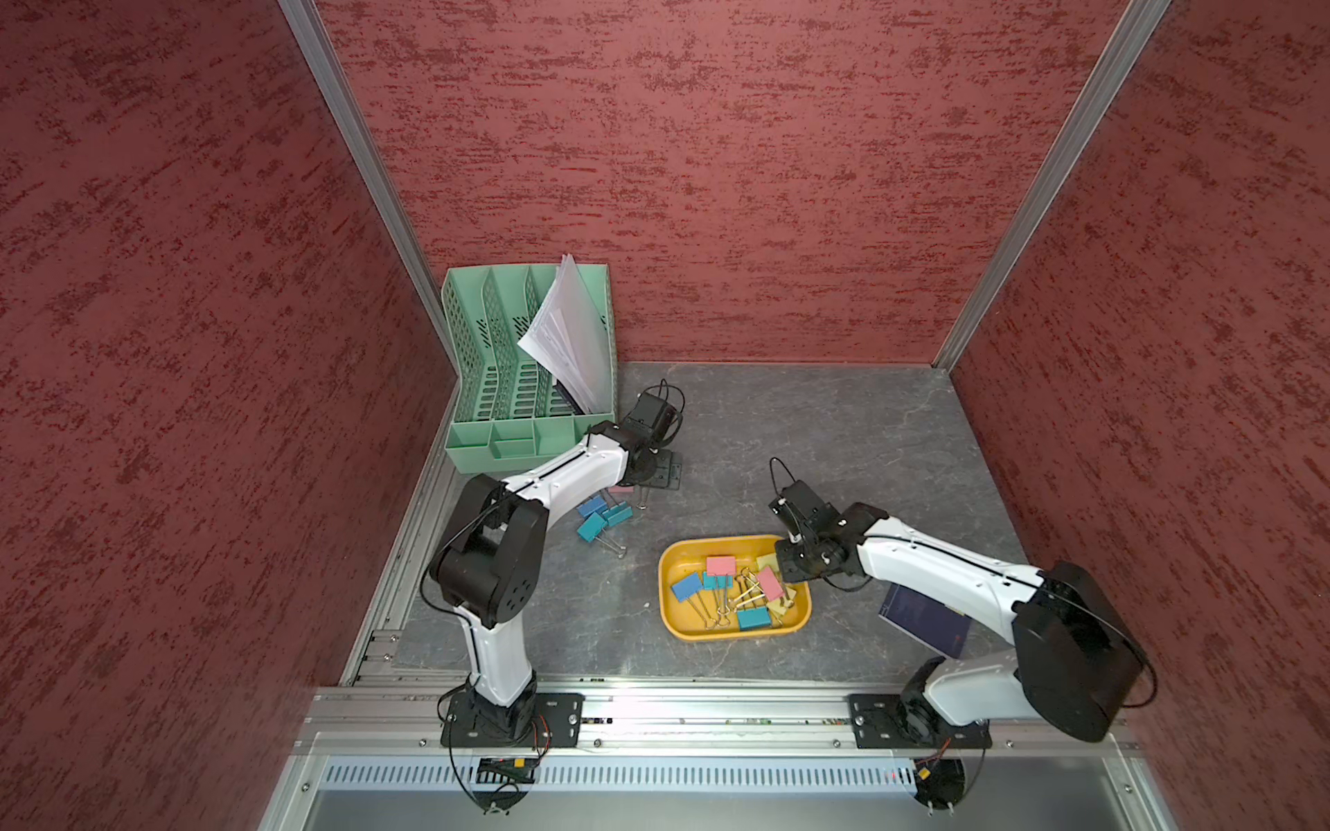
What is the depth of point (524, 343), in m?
0.90
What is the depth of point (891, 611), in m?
0.86
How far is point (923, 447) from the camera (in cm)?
108.8
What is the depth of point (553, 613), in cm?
85.8
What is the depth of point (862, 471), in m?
1.05
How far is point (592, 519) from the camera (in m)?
0.95
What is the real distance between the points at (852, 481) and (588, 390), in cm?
57.4
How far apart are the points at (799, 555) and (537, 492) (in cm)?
41.7
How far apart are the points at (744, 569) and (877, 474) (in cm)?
37.2
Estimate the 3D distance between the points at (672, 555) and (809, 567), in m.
0.24
